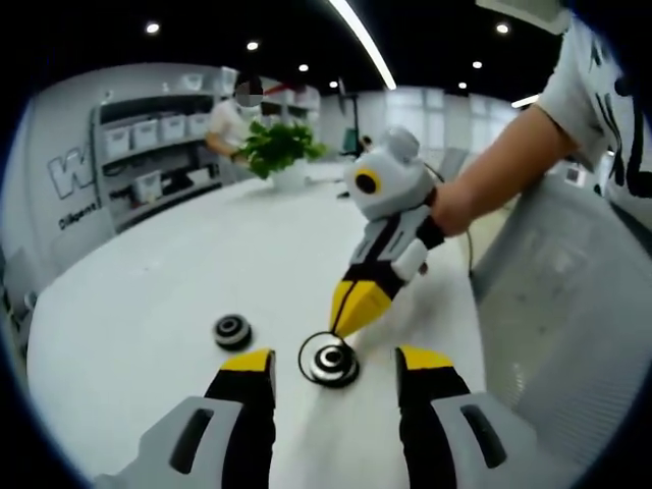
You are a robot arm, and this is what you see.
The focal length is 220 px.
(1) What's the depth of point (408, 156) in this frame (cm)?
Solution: It's roughly 17.9 cm from the lens.
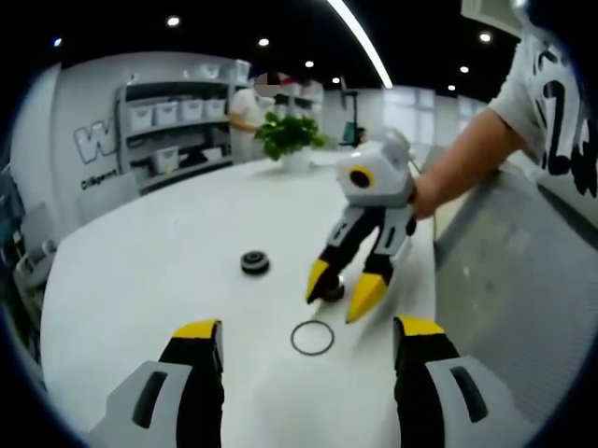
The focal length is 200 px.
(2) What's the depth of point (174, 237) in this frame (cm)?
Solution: It's roughly 37.6 cm from the lens.
